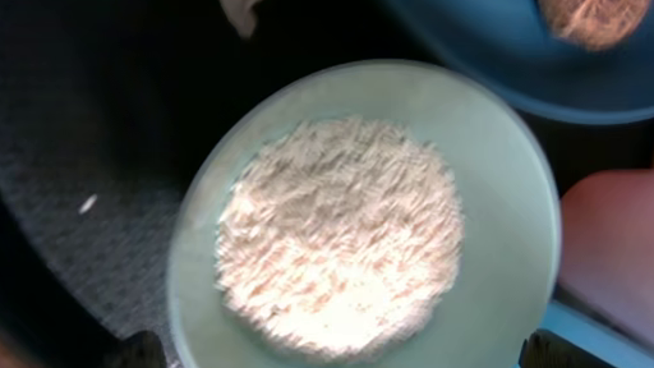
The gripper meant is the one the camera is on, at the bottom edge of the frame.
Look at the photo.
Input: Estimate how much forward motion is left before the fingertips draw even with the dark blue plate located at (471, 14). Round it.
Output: About 4 inches
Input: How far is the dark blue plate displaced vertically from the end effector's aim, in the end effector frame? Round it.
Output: Up: 3 inches
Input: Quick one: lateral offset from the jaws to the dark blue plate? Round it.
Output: Right: 2 inches
